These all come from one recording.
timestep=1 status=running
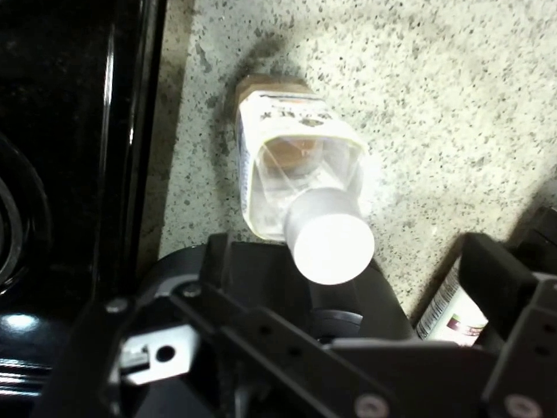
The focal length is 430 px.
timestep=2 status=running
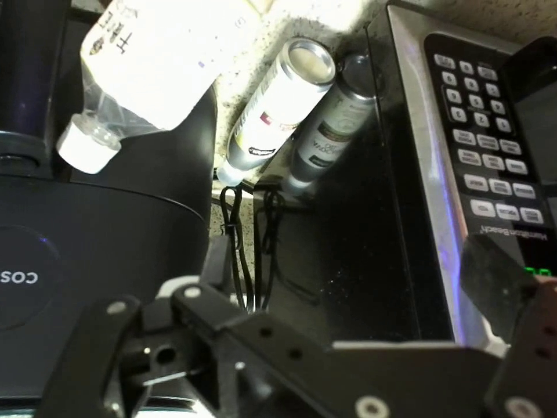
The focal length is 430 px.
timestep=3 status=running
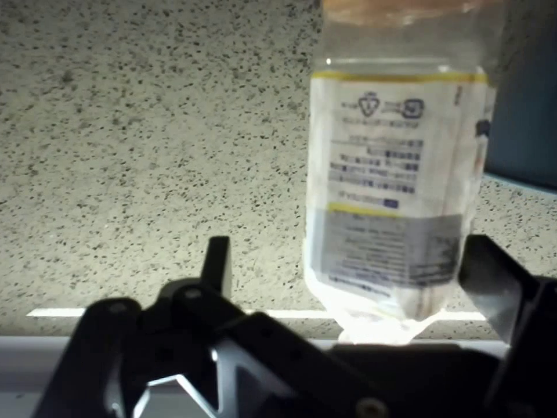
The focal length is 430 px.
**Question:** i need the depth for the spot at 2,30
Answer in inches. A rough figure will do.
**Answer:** The spot at 2,30 appears at a camera distance of 13 in.

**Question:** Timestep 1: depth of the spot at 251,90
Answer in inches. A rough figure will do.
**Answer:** In camera coordinates, the spot at 251,90 has a depth of 11 in.

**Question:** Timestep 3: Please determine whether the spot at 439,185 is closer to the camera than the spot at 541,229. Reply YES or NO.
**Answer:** YES

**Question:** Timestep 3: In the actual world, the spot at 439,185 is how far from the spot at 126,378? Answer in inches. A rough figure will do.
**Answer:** In the real scene, the spot at 439,185 and the spot at 126,378 are separated by 4 in, point to point.

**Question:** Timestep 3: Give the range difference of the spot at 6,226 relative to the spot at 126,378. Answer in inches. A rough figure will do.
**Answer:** From the viewpoint, the spot at 6,226 is farther than the spot at 126,378 by approximately 11 in.

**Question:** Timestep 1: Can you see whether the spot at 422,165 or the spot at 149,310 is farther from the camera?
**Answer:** Of the spot at 422,165 and the spot at 149,310, the more remote from the camera is the spot at 422,165.

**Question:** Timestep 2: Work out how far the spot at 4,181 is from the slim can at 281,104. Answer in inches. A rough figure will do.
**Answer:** The distance separating the spot at 4,181 and the slim can at 281,104 is roughly 9 in.

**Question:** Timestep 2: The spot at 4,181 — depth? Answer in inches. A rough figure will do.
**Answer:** The camera's distance to the spot at 4,181 comes out to 10 in.

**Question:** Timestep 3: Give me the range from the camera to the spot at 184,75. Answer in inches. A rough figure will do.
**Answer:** Measured from the camera, the spot at 184,75 is 13 in away.

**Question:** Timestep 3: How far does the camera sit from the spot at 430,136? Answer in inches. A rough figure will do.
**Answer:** In camera coordinates, the spot at 430,136 has a depth of 5 in.

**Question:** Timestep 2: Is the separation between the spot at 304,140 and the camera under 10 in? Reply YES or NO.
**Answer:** NO

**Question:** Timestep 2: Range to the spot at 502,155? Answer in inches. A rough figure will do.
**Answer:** The depth of the spot at 502,155 is 11 in.

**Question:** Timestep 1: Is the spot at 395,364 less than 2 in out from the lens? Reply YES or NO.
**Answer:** NO

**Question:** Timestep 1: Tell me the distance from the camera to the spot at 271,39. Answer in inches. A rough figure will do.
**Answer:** Relative to the camera, the spot at 271,39 sits at a depth of 13 in.

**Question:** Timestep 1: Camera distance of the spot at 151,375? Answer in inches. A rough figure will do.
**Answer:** The range from the camera to the spot at 151,375 is 4 in.

